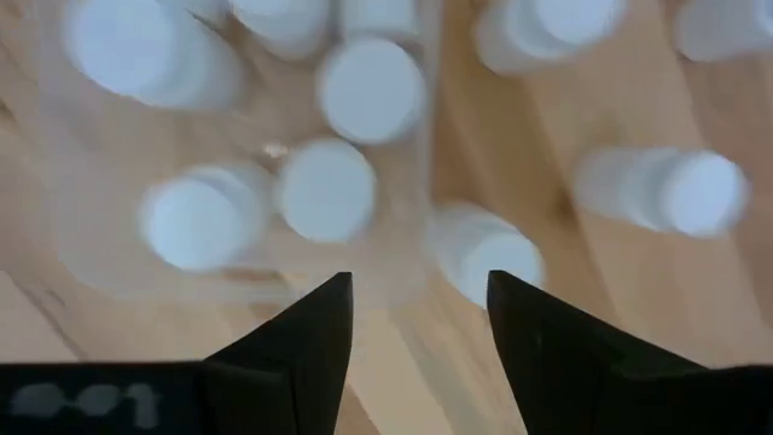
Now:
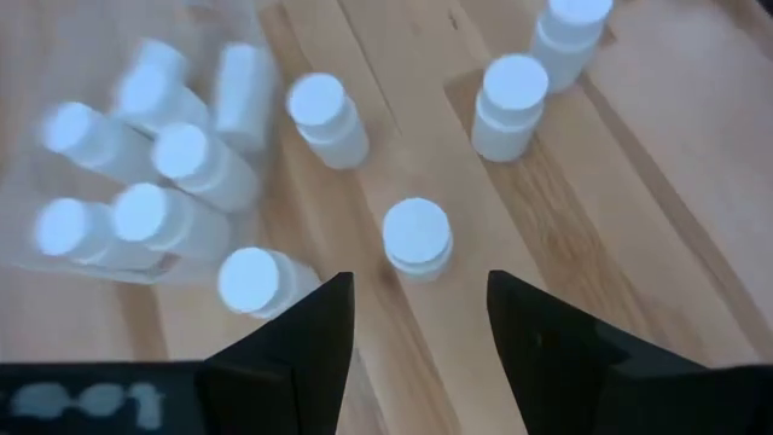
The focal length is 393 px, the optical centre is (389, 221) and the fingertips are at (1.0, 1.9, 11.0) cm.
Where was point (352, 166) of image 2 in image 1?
[518, 70]
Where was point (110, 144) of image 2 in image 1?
[199, 63]
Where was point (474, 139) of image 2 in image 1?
[677, 30]
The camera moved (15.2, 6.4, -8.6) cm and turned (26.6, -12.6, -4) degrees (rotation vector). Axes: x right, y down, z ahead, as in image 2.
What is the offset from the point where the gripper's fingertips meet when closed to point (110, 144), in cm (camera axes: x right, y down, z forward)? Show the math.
Match in image 1: (199, 63)
Lens distortion: small
Without the rotation = (199, 63) rotated by (-26.6, 12.6, 4) degrees = (311, 250)
Disparity in x = 311 − 110 = 201 px
Pixels from centre = 311 − 389 = -78 px
Depth = (focal length × move right − pixels from centre × move ahead) / disparity = (393 × 15.2 − (-78) × (-8.6)) / 201 = (5973.6 − 670.8) / 201 = 5302.8 / 201 = 26.4 cm
Right of the camera ≈ -19.0 cm
Down from the camera ≈ -5.3 cm
From the fingertips = (right, down, depth) − fingertips = (-19.0, -5.3, 26.4) − (1.0, 1.9, 11.0) = (-20.0, -7.2, 15.4) cm
Between the fingers? no
